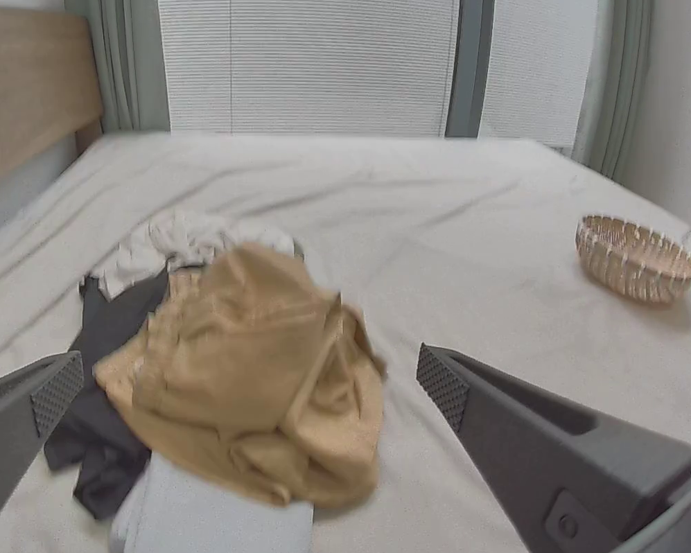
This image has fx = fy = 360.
Of pixel (225, 214) and pixel (251, 133), the one farther from the camera is pixel (251, 133).
Pixel (225, 214) and pixel (490, 109) are 142 cm apart.
The camera sees pixel (491, 204) at a depth of 95 cm.
